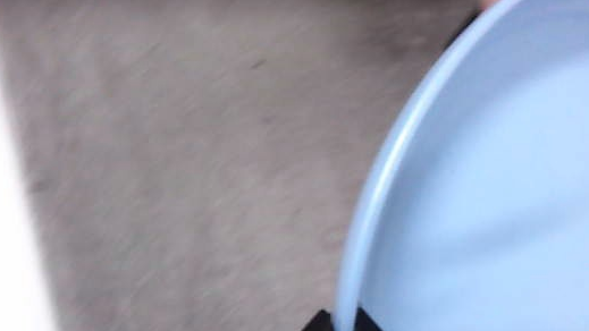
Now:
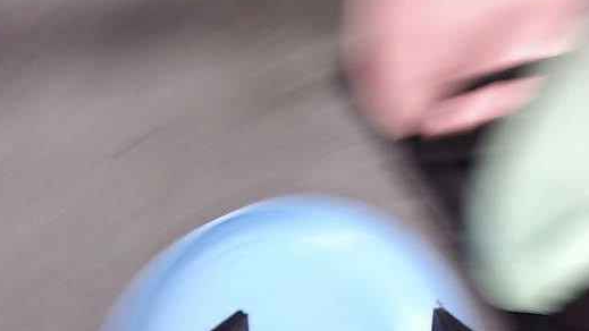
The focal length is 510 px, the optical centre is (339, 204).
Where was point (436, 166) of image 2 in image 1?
hidden
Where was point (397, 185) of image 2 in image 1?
hidden
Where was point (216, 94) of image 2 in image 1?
[327, 42]
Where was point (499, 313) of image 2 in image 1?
hidden
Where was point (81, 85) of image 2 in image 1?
[214, 9]
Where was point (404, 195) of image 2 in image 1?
hidden
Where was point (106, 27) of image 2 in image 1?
out of view
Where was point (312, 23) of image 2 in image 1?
out of view
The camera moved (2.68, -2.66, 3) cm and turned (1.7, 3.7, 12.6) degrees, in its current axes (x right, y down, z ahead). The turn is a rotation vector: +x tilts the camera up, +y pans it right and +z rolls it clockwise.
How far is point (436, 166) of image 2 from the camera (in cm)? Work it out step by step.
In image 1: hidden, so can't triangulate
Depth by eye ≈ 36.5 cm
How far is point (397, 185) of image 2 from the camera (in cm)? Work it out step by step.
In image 1: hidden, so can't triangulate
Depth by eye ≈ 36.5 cm
